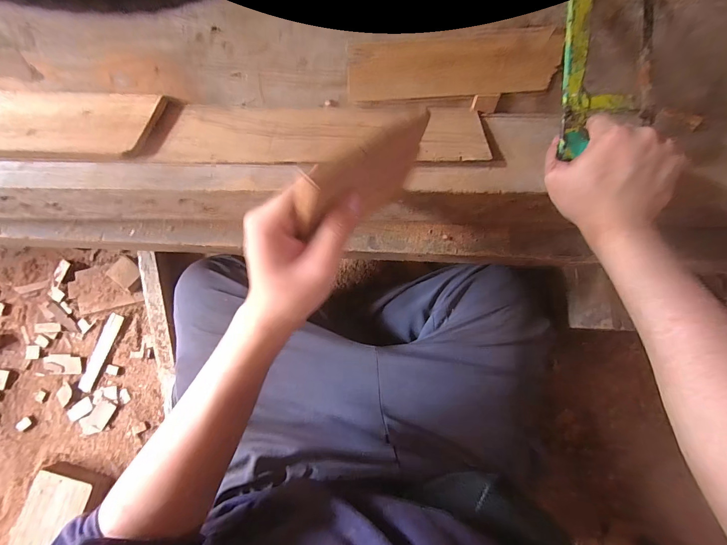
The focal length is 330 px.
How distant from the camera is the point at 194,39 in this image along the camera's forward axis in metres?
0.385

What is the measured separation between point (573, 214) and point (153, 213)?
18.14 inches

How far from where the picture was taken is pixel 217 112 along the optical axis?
41.9cm

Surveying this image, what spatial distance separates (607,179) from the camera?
1.038ft

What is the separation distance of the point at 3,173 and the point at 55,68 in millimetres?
149

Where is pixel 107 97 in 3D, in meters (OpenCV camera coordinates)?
(-0.314, -0.215, 0.410)

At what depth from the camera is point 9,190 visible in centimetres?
36.0

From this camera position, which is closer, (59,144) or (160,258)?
(59,144)

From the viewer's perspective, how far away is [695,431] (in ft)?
0.791

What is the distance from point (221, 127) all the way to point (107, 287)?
1.628ft

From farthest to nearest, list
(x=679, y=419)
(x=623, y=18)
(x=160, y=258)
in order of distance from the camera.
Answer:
(x=160, y=258) → (x=623, y=18) → (x=679, y=419)

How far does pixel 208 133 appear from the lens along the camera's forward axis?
39.9cm

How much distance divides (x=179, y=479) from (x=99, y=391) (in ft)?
1.803

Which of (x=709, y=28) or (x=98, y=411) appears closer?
(x=709, y=28)

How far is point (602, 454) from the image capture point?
0.667 meters

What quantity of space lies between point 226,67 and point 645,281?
1.635ft

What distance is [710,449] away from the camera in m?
0.229

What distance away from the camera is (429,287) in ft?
1.822

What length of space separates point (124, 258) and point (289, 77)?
511 mm

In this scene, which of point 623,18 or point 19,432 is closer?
point 623,18

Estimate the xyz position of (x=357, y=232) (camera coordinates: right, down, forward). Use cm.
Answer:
(-0.8, -4.9, 40.9)

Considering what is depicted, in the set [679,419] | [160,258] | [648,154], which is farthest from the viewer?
[160,258]

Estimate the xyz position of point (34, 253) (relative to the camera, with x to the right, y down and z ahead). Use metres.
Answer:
(-0.688, -0.039, 0.697)
